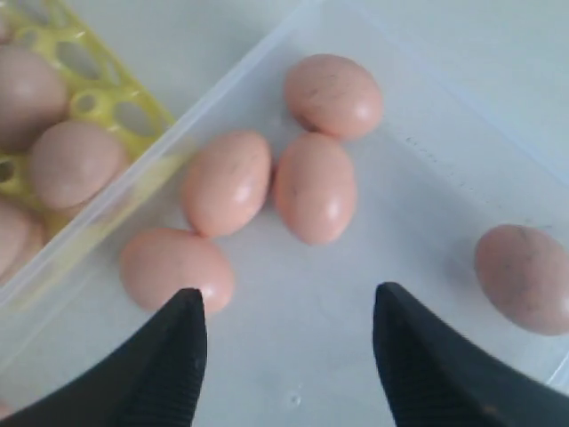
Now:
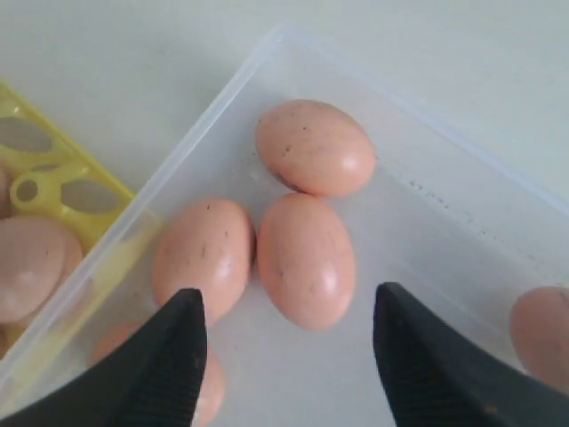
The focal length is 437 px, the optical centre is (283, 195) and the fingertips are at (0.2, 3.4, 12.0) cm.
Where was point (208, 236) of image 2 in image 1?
[237, 157]
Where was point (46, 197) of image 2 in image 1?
[101, 111]
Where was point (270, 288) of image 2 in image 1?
[283, 208]
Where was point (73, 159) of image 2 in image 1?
[126, 83]
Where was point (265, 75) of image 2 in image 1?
[298, 34]
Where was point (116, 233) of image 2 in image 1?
[157, 150]
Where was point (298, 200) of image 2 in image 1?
[315, 138]
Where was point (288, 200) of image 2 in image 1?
[307, 137]
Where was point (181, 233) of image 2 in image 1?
[214, 154]
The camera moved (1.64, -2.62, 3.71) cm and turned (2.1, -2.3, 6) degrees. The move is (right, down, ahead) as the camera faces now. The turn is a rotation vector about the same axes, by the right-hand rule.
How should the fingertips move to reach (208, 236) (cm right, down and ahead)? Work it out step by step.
Same point in image 1: (237, 157)
Lens distortion: small
Corrected for the turn = (237, 157) rotated by (-2.1, 2.3, -6) degrees = (252, 177)
Shift in y = 177 - 236 = -59 px
Pixels from centre = 177 - 195 = -18 px
Depth = (focal length × move down - pixels from centre × move ahead) / shift = (437 × (-2.62) - (-18) × 3.71) / (-59) = (-1144.94 - (-66.78)) / (-59) = -1078.16 / (-59) = 18.3 cm
Right of the camera = (x - centre x) × depth / focal length = (208 - 283) × 18.3 / 437 = -3.1 cm
Down from the camera = (y - centre y) × depth / focal length = (236 - 195) × 18.3 / 437 = 1.7 cm
From the fingertips = (right, down, depth) - fingertips = (-3.1, 1.7, 18.3) - (0.2, 3.4, 12.0) = (-3.3, -1.7, 6.3) cm
Is that point where the fingertips would close? no
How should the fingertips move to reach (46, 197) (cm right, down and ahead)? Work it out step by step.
Same point in image 1: (101, 111)
Lens distortion: small
Corrected for the turn = (101, 111) rotated by (-2.1, 2.3, -6) degrees = (115, 147)
Shift in x = 115 - 46 = 69 px
Pixels from centre = 115 - 283 = -168 px
Depth = (focal length × move right - pixels from centre × move ahead) / shift = (437 × 1.64 - (-168) × 3.71) / 69 = (716.68 - (-623.28)) / 69 = 1339.96 / 69 = 19.4 cm
Right of the camera = (x - centre x) × depth / focal length = (46 - 283) × 19.4 / 437 = -10.5 cm
Down from the camera = (y - centre y) × depth / focal length = (197 - 195) × 19.4 / 437 = 0.1 cm
From the fingertips = (right, down, depth) - fingertips = (-10.5, 0.1, 19.4) - (0.2, 3.4, 12.0) = (-10.7, -3.3, 7.4) cm
Is that point where the fingertips would close? no
